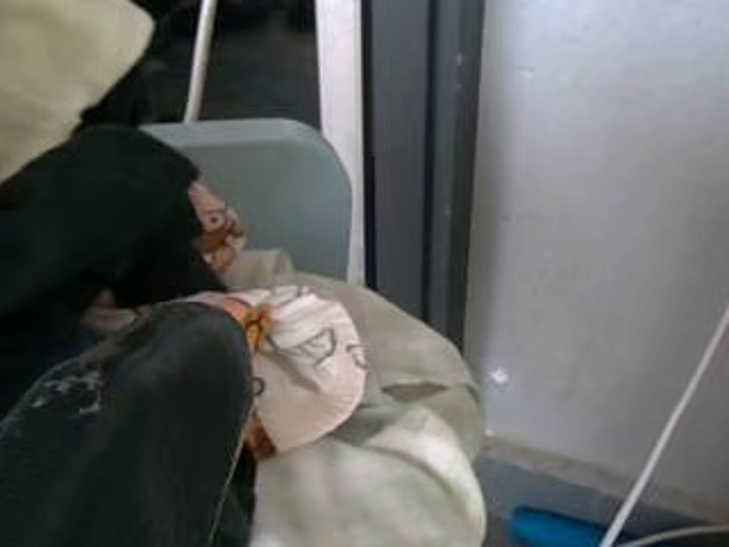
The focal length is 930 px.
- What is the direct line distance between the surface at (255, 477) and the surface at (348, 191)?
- around 23.9cm
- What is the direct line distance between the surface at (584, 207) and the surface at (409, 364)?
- around 50.5cm
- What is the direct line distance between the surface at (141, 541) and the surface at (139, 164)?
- around 19.5cm
